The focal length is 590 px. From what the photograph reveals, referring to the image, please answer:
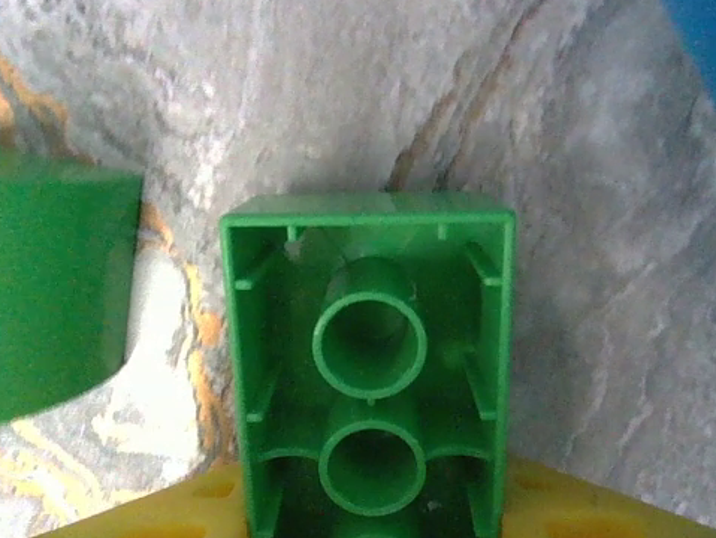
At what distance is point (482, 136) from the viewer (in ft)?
0.267

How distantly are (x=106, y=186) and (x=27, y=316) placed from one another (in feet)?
0.063

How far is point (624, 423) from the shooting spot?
0.299ft

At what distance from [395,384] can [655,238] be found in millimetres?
46

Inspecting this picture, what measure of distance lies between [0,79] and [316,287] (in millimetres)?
53

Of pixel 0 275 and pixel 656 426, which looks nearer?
pixel 0 275

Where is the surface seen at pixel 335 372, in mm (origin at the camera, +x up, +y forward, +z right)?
(-12, 69, -3)

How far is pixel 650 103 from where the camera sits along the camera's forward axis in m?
0.079

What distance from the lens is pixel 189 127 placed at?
0.272 feet

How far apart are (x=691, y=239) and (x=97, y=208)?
0.083 metres

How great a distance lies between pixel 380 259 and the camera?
0.257 feet

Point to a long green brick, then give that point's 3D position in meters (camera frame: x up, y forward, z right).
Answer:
(366, 399), at (-0.016, 0.074, 0.001)

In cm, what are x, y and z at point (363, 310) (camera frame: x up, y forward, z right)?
(-0.6, 8.1, 0.1)

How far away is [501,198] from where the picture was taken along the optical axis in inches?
3.28

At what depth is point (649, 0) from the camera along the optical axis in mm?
76

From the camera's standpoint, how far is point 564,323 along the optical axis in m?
0.088
